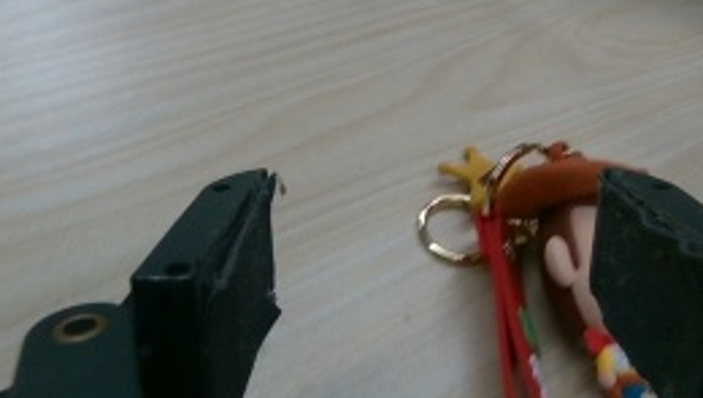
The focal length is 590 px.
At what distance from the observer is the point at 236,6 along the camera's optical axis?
23.5 centimetres

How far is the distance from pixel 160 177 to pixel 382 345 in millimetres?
82

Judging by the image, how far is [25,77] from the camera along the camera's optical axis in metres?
0.20

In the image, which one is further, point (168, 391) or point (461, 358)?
point (461, 358)

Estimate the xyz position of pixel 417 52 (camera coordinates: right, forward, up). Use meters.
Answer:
(0.026, 0.228, 0.058)

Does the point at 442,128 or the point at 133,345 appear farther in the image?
the point at 442,128

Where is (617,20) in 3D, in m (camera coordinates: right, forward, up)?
(0.124, 0.261, 0.083)

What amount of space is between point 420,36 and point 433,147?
63 millimetres

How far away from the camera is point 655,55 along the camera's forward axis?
246mm

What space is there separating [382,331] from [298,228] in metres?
0.04

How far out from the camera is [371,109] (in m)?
0.20

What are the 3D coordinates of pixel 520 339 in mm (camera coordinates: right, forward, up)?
(40, 136, -33)

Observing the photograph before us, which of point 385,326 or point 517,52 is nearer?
point 385,326

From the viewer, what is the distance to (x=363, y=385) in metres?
0.14

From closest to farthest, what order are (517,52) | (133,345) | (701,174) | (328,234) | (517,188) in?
1. (133,345)
2. (517,188)
3. (328,234)
4. (701,174)
5. (517,52)

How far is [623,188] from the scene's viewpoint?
9.1 cm

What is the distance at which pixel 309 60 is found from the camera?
21.8 cm

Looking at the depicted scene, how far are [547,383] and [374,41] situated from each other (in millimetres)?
142

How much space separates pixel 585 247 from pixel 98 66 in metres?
0.17

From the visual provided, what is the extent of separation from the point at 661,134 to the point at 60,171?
205mm

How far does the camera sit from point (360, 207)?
0.18 metres

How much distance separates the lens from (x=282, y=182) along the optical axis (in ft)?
0.59

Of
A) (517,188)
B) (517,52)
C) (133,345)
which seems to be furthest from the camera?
(517,52)
